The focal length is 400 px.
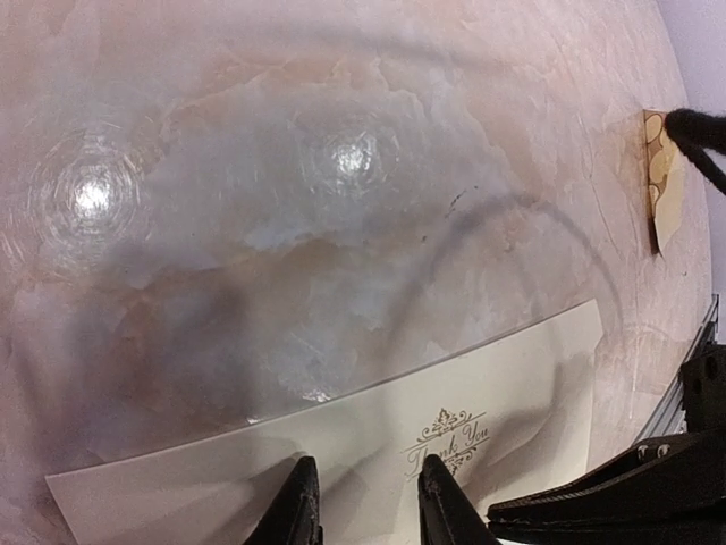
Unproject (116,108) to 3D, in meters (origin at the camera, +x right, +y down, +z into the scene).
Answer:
(-0.055, -0.036, 0.072)

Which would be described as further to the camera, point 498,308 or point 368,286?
point 498,308

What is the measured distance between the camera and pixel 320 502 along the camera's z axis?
9.9 centimetres

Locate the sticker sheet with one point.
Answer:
(666, 187)

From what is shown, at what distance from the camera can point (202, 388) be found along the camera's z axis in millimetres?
83

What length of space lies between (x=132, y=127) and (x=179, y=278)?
0.036 m

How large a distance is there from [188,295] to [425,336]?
6.9 cm

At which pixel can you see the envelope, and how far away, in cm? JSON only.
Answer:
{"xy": [515, 380], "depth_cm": 14.5}

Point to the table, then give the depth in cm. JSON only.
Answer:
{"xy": [284, 170], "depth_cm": 9.5}

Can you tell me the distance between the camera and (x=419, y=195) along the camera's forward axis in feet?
0.387

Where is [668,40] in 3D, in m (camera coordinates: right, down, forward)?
(0.468, -0.357, 0.416)

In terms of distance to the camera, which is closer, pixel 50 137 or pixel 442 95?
pixel 50 137

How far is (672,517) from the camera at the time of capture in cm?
7.5

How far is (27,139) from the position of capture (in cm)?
6.1

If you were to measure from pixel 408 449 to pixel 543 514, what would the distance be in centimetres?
4.8

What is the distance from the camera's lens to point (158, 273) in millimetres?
78

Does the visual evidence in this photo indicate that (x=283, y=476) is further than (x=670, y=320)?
No

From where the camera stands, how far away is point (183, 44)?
79 millimetres

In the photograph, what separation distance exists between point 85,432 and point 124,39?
8.9 cm

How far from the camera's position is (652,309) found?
0.826 ft
